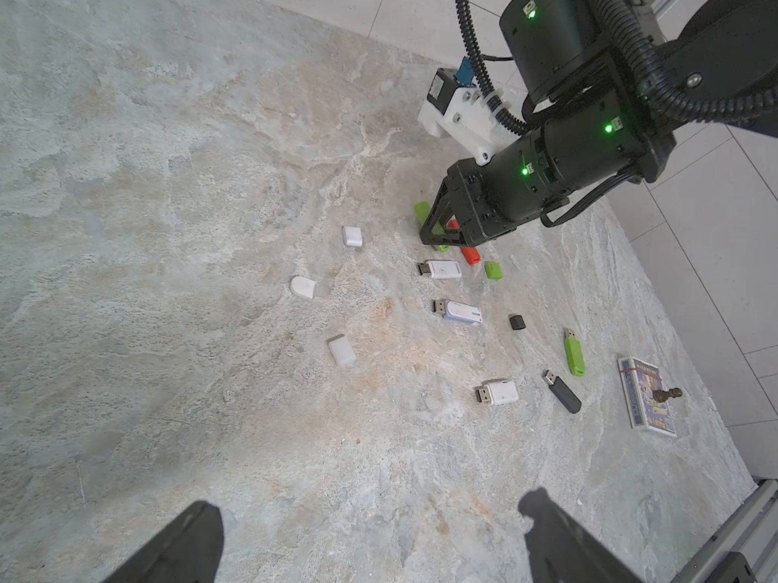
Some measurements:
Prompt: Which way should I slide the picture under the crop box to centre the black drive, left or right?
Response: Left.

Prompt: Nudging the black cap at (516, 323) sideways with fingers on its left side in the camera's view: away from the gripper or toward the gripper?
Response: Away from the gripper.

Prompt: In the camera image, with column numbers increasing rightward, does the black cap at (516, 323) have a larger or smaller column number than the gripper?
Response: Larger.

